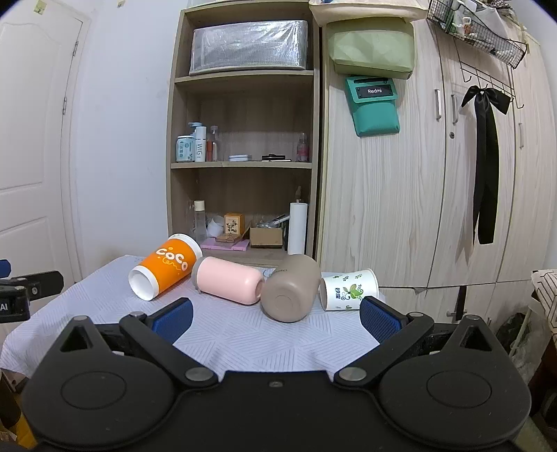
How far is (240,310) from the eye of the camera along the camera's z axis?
0.381 meters

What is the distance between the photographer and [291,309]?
0.339m

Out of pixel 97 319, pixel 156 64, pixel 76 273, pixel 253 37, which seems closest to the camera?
pixel 97 319

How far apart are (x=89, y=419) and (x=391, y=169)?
0.765 meters

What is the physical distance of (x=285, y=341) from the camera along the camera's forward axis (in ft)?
1.021

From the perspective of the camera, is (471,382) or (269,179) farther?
(269,179)

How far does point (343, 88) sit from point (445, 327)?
71.0cm

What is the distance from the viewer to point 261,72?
66.6cm

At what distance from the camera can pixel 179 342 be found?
0.292 m

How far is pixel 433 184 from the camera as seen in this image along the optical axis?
65.9 cm

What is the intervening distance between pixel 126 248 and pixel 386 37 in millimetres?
1471

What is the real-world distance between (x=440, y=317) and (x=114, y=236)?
160.0cm

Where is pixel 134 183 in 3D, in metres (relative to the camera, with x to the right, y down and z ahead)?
(-0.713, -0.288, 1.149)

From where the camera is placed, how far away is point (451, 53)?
0.525 metres

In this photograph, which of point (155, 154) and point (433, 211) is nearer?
point (433, 211)

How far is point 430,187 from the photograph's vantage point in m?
0.662

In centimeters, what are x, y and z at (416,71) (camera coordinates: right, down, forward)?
(42.3, -50.9, 56.6)

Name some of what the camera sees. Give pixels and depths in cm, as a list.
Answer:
- pink cup [228,280]: 39.0 cm
- wardrobe [435,174]: 65.0 cm
- brown cup [291,292]: 33.2 cm
